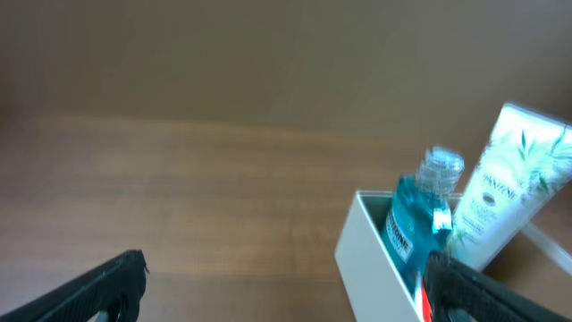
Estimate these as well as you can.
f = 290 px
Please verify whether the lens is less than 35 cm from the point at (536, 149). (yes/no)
Yes
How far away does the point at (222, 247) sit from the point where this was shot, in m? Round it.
Approx. 0.35 m
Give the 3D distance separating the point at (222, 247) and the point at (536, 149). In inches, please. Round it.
Approx. 13 in
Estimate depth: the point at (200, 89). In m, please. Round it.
Approx. 0.58 m
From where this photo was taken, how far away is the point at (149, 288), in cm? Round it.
Approx. 29 cm
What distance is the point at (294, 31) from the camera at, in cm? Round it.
Approx. 54 cm
